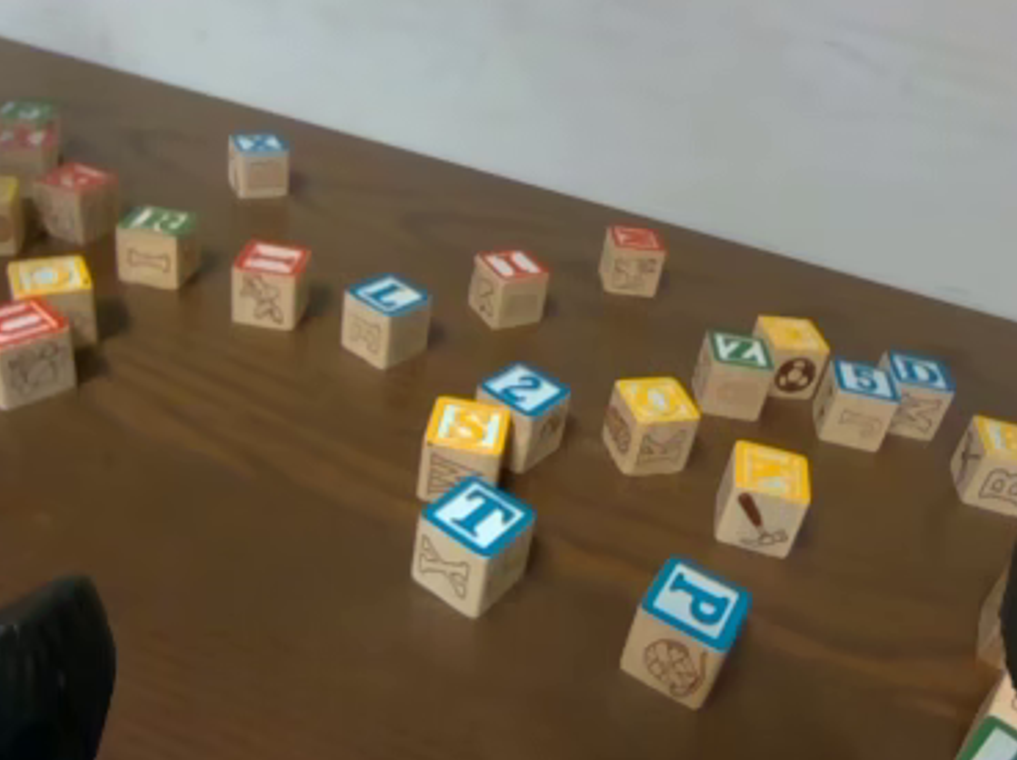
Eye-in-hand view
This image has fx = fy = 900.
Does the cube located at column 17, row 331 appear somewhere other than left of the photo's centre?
no
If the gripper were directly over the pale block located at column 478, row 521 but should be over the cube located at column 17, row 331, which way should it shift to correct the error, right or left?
left
